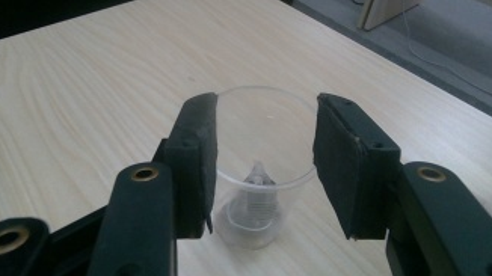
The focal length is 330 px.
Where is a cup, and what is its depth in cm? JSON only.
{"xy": [266, 118], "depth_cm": 19.9}
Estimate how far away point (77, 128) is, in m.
0.285
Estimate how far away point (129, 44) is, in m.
0.379
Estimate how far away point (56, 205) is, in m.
0.234
